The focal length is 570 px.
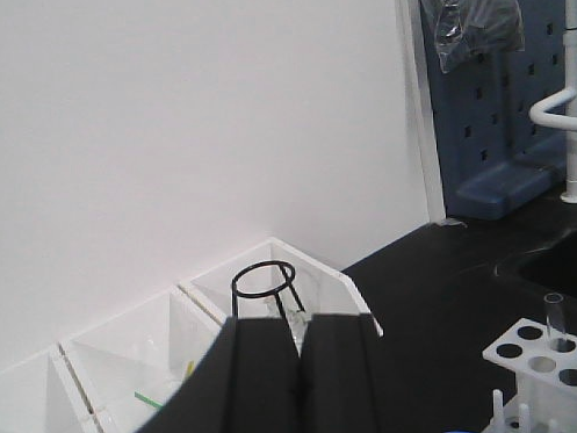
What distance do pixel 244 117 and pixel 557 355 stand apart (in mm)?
479

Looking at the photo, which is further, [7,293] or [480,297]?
[480,297]

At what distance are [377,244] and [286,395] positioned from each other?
89.4 centimetres

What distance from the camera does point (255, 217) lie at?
82.6cm

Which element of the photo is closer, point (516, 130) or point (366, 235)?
point (366, 235)

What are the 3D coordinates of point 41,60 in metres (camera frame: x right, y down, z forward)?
(-0.270, -0.170, 0.628)

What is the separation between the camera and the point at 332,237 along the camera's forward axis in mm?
914

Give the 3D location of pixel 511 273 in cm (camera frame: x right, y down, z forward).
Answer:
(32.3, 8.3, 82.4)

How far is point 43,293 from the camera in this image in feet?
2.26

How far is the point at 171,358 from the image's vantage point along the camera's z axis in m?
0.77

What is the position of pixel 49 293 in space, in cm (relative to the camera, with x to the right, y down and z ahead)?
(-28.7, 9.2, 69.2)

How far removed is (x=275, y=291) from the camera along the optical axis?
2.203 ft

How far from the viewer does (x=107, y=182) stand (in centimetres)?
69.8

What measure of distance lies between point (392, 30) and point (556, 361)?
0.56 metres

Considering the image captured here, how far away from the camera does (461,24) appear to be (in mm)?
825

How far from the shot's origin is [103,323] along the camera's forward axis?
2.395 feet

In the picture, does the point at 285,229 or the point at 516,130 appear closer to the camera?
the point at 285,229

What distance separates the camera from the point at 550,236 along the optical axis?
0.89 m

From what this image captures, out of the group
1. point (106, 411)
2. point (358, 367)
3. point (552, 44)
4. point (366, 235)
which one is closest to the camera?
point (358, 367)

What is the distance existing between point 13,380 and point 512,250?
2.336 ft

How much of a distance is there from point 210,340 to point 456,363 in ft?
0.97

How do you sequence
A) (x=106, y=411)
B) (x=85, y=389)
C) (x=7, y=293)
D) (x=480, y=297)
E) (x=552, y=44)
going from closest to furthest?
(x=106, y=411) → (x=85, y=389) → (x=7, y=293) → (x=480, y=297) → (x=552, y=44)

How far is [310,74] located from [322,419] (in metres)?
0.77
